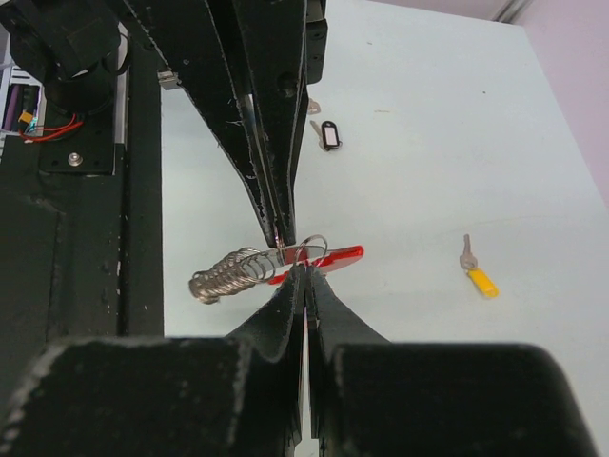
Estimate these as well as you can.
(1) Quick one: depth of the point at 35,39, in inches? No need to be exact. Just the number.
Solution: 12
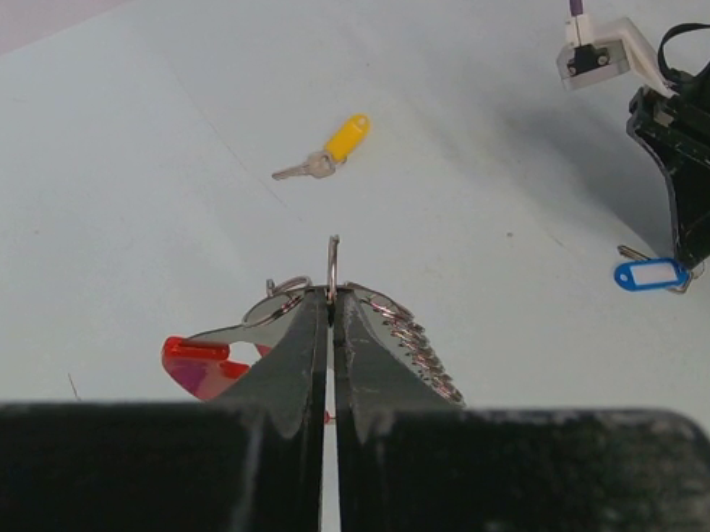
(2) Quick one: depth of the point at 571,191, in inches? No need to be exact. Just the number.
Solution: 18
